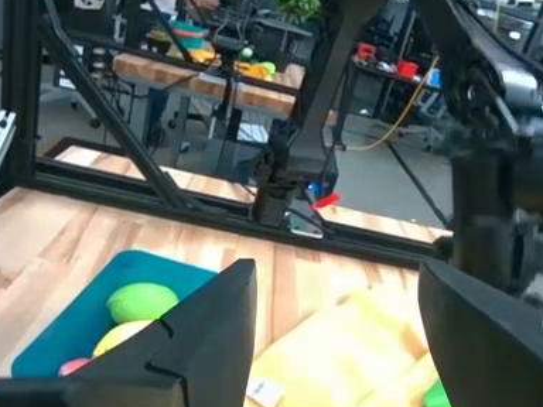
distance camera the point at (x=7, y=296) Looks like 476 millimeters.
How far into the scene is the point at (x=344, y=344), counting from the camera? The camera is 508 millimeters from the point at (x=344, y=344).
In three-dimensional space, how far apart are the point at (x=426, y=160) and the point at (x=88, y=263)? My estimate is 4435 millimeters.
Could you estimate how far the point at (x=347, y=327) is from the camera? Roughly 533 millimeters.
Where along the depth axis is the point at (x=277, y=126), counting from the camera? About 659 millimeters.
